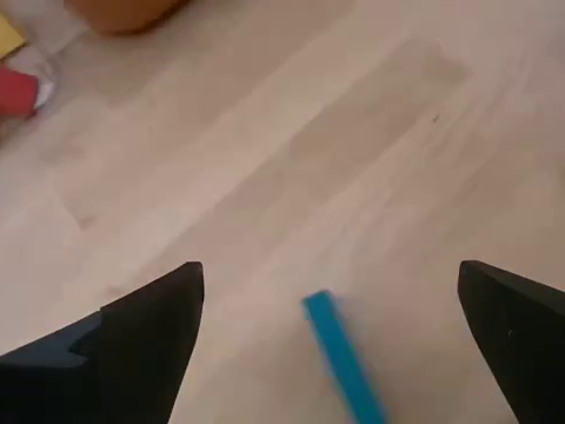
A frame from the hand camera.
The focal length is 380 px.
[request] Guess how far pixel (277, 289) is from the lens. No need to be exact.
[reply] About 8 inches from the camera.
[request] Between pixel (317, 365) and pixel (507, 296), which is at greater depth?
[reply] I think pixel (317, 365).
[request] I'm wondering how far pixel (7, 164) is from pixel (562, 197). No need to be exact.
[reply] roughly 14 inches
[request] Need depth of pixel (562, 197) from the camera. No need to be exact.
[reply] Roughly 8 inches.
